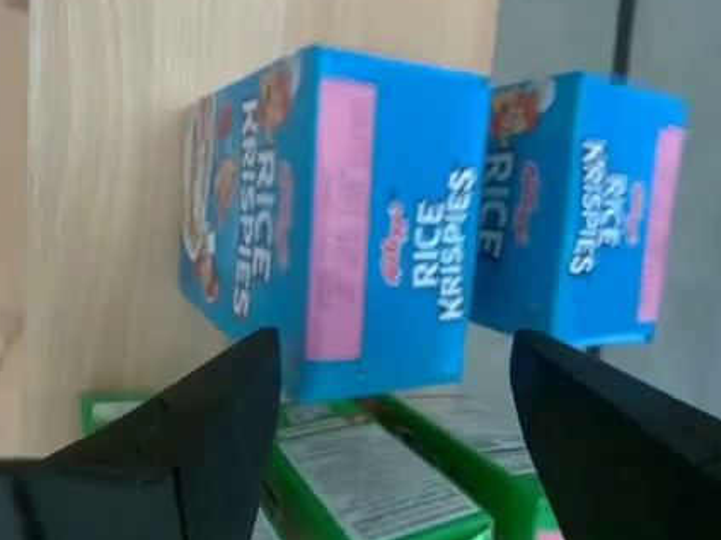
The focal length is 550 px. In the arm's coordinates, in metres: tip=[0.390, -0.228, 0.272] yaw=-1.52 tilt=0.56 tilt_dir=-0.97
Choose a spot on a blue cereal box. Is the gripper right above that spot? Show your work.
Blue cereal box: pixel (334, 143)
Going straight down, the gripper lands at: (385, 347)
Offset right in the image ≈ -0.013 m
Offset up in the image ≈ 0.041 m
Image right, in the arm's axes = (cos(yaw), sin(yaw)) = (cos(-1.52), sin(-1.52)) = (0.051, -0.999)
Image up, in the arm's axes = (-sin(yaw), cos(yaw)) = (0.999, 0.051)
Move = offset right * image right + offset up * image up = -0.013 * (0.051, -0.999) + 0.041 * (0.999, 0.051) = (0.040, 0.015) m
New position = tip + move = (0.390, -0.228) + (0.040, 0.015) = (0.430, -0.213) m
Length of the move = sqrt(0.040^2 + 0.015^2) = 0.043 m
Lined up (within 0.02 m)? 0.043 >= 0.02, so no
